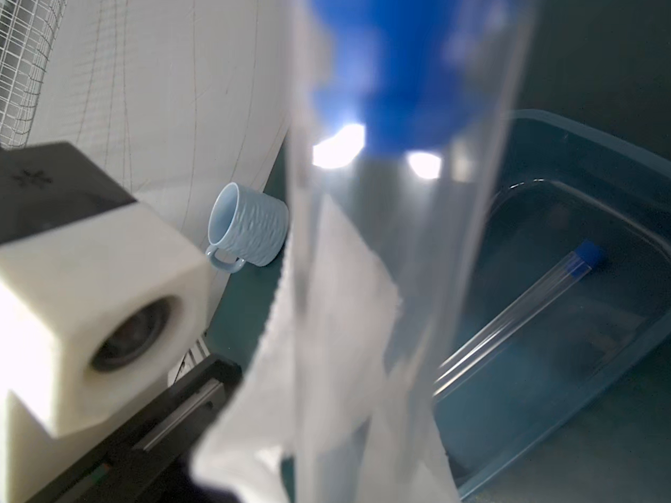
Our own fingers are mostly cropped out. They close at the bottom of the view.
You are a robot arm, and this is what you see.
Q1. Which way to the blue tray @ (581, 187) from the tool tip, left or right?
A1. right

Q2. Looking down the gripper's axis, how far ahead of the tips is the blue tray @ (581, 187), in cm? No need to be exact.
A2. 19 centimetres

